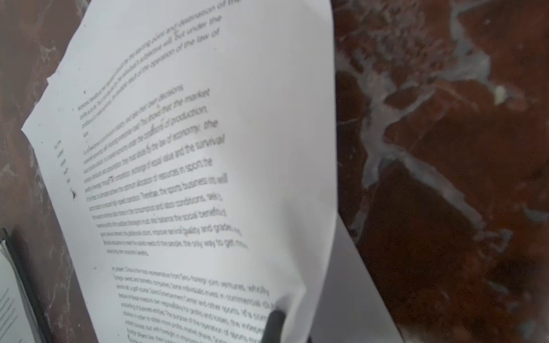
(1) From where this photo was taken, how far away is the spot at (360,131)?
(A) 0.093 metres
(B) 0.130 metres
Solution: A
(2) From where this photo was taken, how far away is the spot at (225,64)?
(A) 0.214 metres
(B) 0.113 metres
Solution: B
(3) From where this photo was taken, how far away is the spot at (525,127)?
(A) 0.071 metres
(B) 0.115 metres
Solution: A
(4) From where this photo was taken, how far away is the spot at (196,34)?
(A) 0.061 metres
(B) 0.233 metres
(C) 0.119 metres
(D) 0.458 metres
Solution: C
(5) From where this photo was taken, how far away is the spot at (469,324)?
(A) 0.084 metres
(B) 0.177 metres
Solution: A
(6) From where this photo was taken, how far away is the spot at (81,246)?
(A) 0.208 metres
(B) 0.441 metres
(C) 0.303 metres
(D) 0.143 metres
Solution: A
